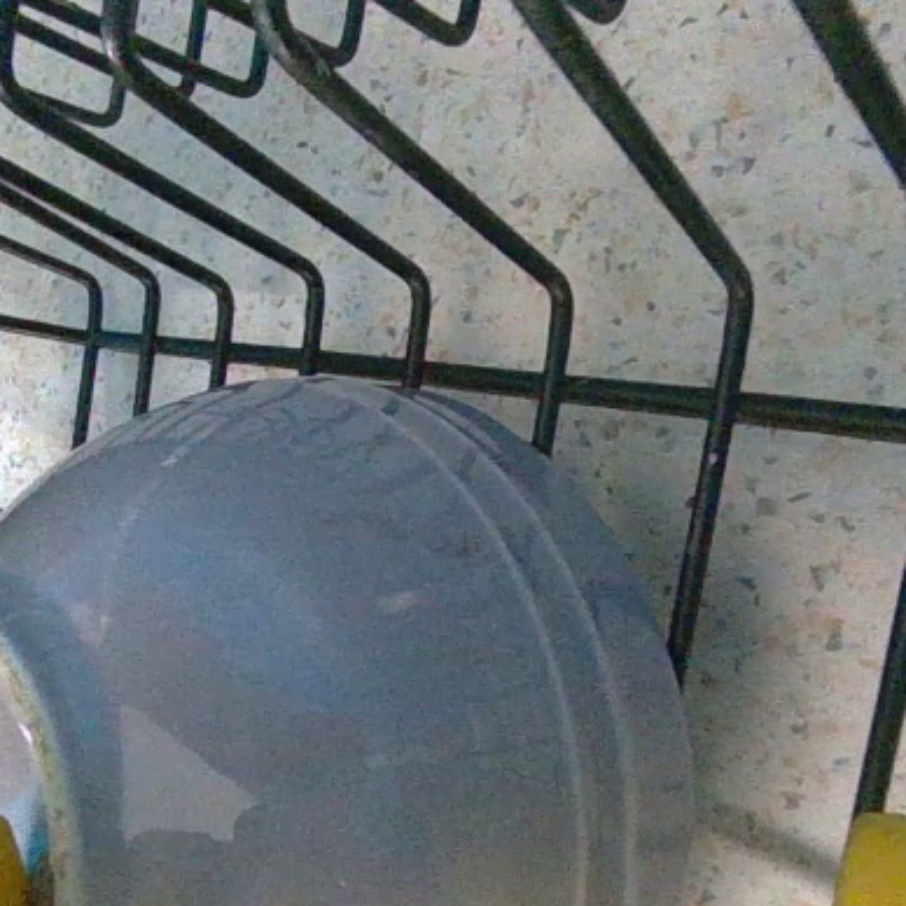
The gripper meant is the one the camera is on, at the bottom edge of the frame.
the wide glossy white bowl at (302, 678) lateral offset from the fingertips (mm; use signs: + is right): -12
